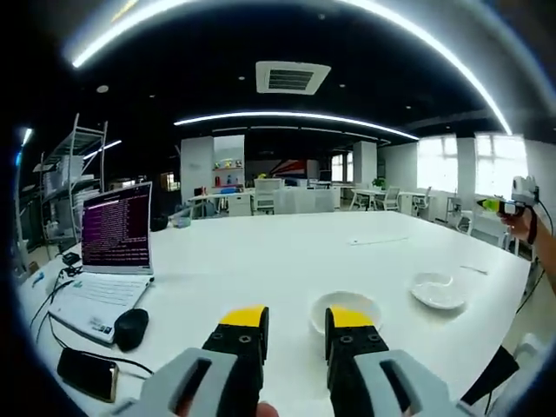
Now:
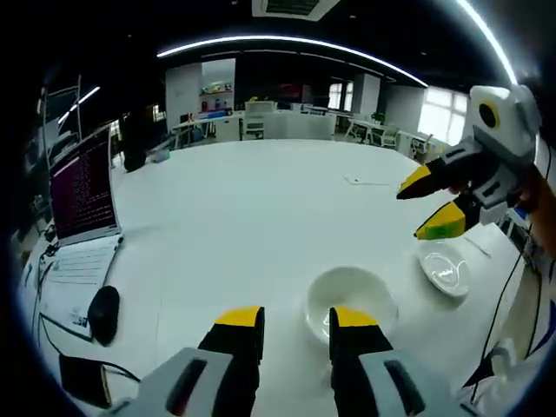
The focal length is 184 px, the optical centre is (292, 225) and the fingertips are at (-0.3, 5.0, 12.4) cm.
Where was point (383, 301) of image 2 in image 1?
[379, 318]
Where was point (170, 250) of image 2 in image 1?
[201, 292]
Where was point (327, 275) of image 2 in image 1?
[327, 298]
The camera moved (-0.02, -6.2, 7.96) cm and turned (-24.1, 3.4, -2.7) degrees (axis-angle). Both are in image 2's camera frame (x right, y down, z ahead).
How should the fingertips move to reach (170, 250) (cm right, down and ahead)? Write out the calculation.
In image 1: (201, 292)
Lens distortion: too large to triangulate
Estimated depth: about 27.7 cm
Right of the camera: about -21.9 cm
Down from the camera: about 4.5 cm
Offset = (right, down, depth) - fingertips = (-21.9, 4.5, 27.7) - (-0.3, 5.0, 12.4) = (-21.6, -0.5, 15.3) cm
Between the fingers? no
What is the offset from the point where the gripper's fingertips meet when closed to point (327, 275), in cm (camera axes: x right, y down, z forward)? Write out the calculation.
In image 1: (327, 298)
Lens distortion: small
With the camera's turn undone = (327, 298) rotated by (24.1, -3.4, 2.7) degrees = (312, 218)
Parallax in y = 218 - 275 = -57 px
Pixels from centre = 218 - 225 = -7 px
Depth = (focal length * move down - pixels from centre * move ahead) / parallax = (184 * (-6.2) - (-7) * 7.96) / (-57) = (-1140.8 - (-55.72)) / (-57) = -1085.08 / (-57) = 19.0 cm
Right of the camera: about 3.7 cm
Down from the camera: about 5.4 cm
Offset = (right, down, depth) - fingertips = (3.7, 5.4, 19.0) - (-0.3, 5.0, 12.4) = (4.0, 0.4, 6.6) cm
Between the fingers? no
